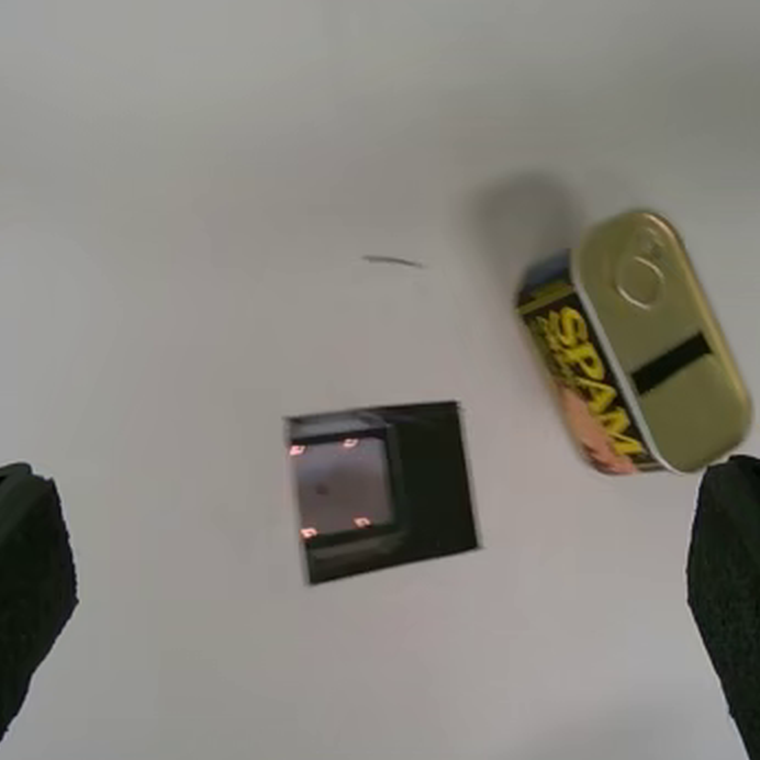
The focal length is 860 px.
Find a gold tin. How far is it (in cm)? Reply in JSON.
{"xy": [618, 315], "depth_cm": 32.4}
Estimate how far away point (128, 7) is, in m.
0.31
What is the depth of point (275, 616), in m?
0.31
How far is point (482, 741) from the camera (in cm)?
33.4
